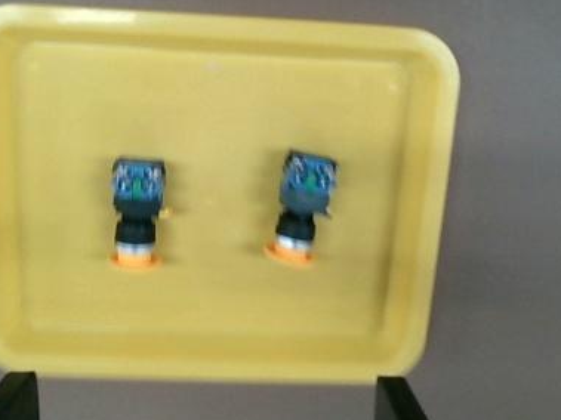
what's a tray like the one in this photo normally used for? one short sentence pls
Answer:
it's normally used for holding or carrying things.
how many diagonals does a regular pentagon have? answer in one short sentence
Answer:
a regular pentagon has five diagonals.
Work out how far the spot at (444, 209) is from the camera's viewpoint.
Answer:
0.449 meters.
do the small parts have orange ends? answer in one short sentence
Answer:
yes, they each have an orange end.
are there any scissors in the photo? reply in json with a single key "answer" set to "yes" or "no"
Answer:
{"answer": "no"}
